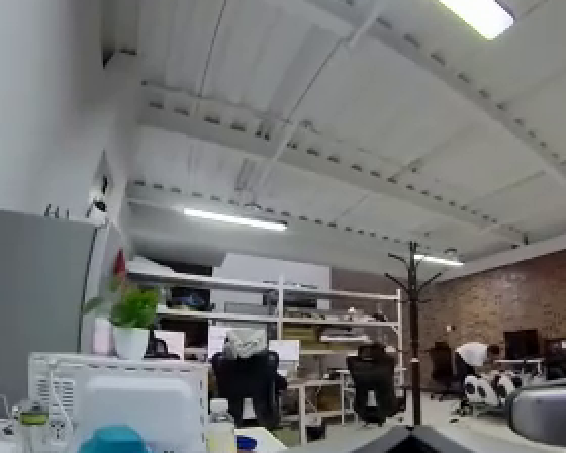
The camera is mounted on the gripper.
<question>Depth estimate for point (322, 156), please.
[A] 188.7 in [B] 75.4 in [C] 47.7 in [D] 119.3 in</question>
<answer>[D] 119.3 in</answer>
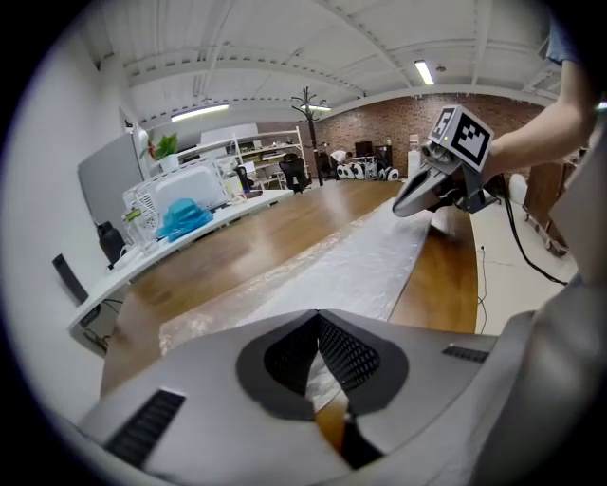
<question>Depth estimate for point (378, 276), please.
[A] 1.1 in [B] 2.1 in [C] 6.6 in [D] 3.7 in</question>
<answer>[C] 6.6 in</answer>
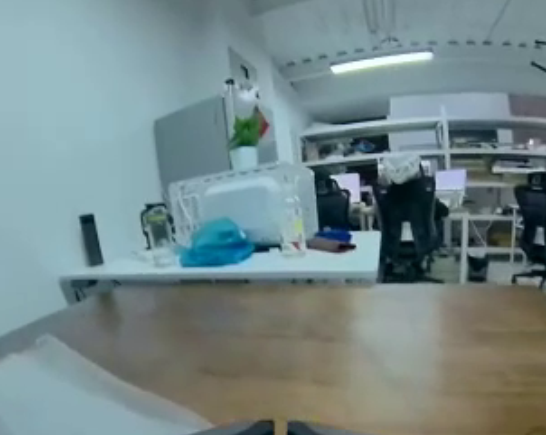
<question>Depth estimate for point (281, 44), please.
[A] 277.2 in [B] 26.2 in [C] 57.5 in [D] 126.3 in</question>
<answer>[D] 126.3 in</answer>
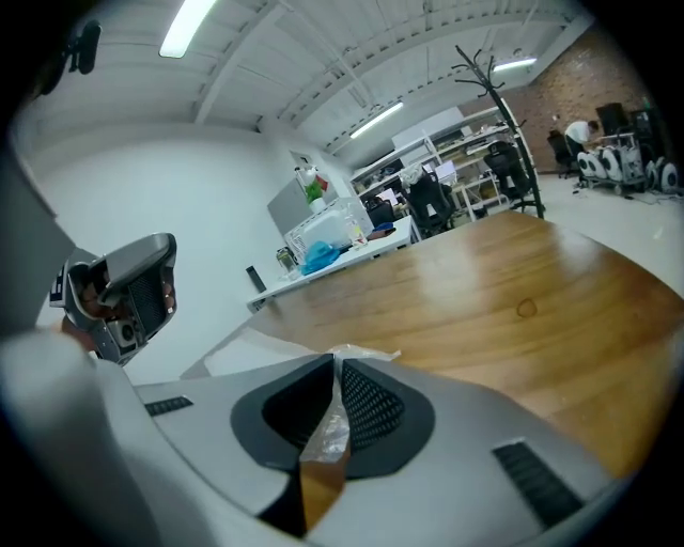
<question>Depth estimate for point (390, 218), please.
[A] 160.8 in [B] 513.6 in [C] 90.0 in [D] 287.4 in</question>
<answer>[C] 90.0 in</answer>
